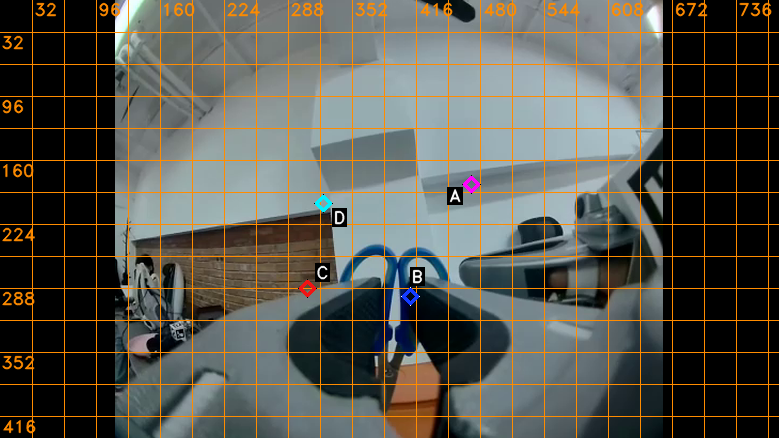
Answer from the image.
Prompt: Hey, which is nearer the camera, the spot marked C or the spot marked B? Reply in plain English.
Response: I'd say the spot marked B.

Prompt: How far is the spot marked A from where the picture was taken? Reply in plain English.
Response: 32.3 in, roughly.

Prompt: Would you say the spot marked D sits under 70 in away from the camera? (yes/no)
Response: yes

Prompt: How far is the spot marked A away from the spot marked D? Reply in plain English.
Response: It comes to 31.2 in.

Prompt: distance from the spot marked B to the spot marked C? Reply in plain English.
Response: They're about 37.0 in apart.

